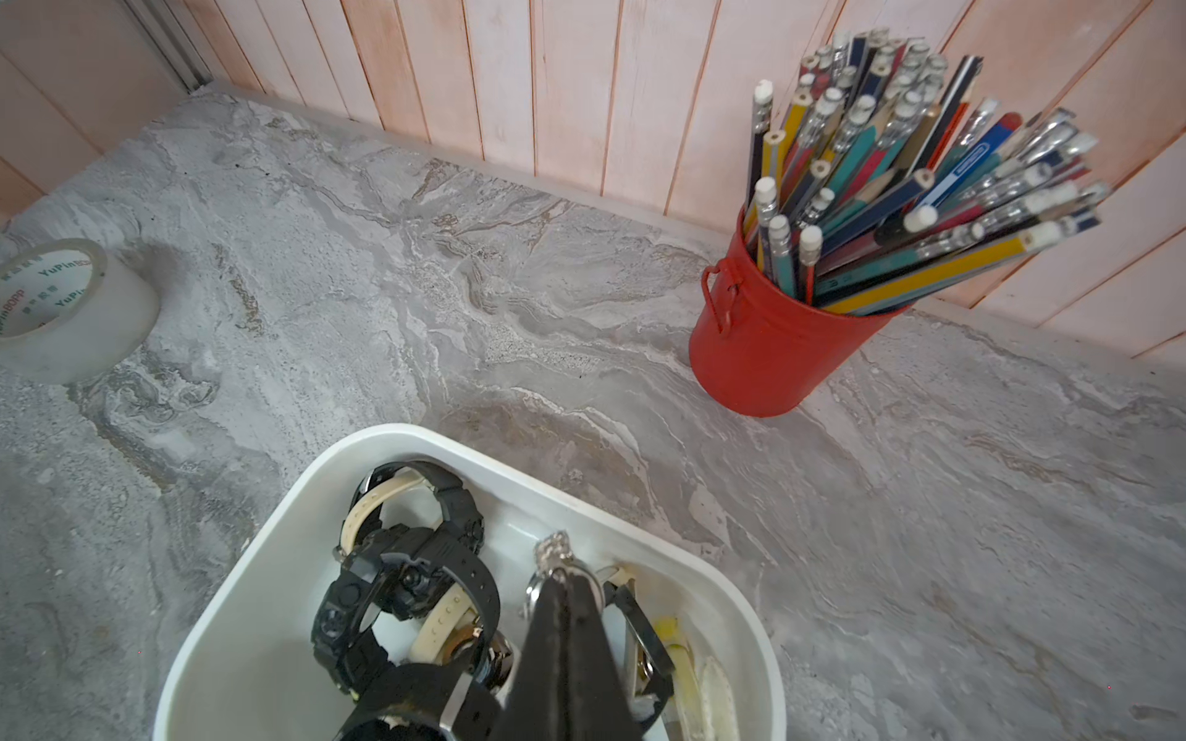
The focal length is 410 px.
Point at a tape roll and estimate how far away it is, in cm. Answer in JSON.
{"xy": [80, 307], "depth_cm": 30.2}
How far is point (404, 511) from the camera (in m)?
0.254
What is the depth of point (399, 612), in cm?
21.2
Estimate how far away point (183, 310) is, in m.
0.355
